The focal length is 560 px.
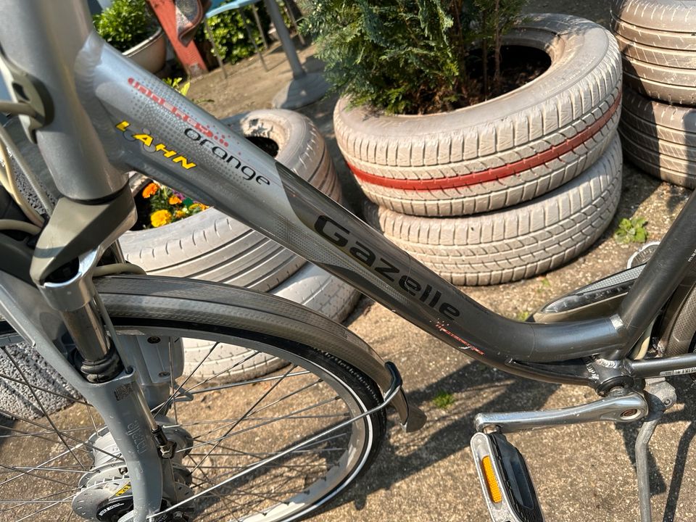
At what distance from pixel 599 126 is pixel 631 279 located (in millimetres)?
614

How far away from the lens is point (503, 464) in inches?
52.9

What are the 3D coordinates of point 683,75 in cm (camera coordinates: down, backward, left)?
(-68, -204, -123)

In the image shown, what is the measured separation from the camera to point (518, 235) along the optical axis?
196 centimetres

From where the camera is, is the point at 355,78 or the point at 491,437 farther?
the point at 355,78

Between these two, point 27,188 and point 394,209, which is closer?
point 27,188

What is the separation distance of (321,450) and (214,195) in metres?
1.06

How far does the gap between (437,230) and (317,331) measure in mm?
911

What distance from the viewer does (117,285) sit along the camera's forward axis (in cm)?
108

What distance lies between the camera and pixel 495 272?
6.96 ft

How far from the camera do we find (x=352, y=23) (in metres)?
1.94

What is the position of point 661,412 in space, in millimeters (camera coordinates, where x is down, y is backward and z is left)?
(403, -1477, -832)

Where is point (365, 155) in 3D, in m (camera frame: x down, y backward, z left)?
(-0.37, -1.94, -0.06)

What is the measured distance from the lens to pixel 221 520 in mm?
1741

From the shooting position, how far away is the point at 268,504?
1773 mm

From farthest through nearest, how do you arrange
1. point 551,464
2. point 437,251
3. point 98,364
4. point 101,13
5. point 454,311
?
point 101,13 → point 437,251 → point 551,464 → point 454,311 → point 98,364

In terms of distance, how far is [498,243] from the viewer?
1.99 meters

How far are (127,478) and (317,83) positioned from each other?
3.31m

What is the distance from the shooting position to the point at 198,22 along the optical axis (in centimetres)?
442

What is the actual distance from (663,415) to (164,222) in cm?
190

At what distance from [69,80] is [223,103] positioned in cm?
406

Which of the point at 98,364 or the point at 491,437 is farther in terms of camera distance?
the point at 491,437

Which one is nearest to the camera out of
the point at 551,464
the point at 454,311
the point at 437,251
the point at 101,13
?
the point at 454,311
